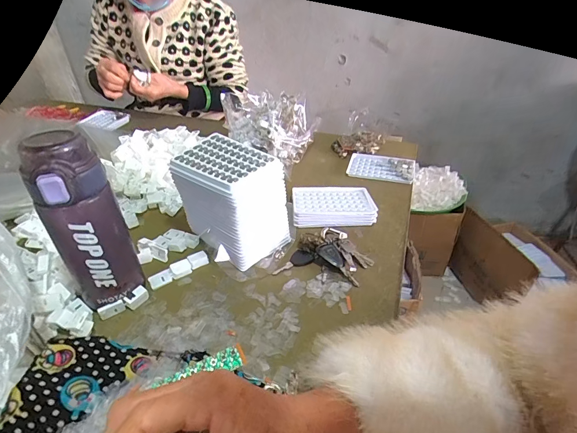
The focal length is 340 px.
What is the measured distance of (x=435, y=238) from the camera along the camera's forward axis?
1259mm

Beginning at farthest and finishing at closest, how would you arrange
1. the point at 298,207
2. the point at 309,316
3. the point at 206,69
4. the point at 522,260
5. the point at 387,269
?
the point at 522,260 > the point at 206,69 > the point at 298,207 > the point at 387,269 > the point at 309,316

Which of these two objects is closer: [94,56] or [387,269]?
[387,269]

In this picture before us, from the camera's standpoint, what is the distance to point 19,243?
48.2 cm

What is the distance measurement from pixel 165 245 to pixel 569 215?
1644 millimetres

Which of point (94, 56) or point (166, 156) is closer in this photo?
point (166, 156)

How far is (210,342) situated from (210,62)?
37.25 inches

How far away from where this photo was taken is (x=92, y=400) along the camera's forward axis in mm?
300

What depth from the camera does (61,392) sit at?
299mm

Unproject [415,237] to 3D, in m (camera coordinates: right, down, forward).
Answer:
(0.473, 0.077, 1.253)

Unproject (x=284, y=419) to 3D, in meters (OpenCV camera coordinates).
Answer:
(-0.002, 0.124, 0.204)

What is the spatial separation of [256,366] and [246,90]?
930mm

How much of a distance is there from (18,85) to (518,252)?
7.885 ft

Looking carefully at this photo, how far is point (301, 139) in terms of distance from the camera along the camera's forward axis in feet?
2.287

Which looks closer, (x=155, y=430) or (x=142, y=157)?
(x=155, y=430)

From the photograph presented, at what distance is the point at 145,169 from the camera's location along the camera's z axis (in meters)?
0.614

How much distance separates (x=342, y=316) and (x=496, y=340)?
0.157 metres

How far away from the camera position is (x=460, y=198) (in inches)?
49.33

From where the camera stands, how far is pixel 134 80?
889mm

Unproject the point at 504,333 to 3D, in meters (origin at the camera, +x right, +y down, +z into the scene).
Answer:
(0.180, 0.098, 0.279)

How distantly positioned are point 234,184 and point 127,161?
1.101 ft

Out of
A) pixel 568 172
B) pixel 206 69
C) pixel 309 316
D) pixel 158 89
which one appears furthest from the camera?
pixel 568 172

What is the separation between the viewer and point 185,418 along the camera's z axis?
0.183 meters
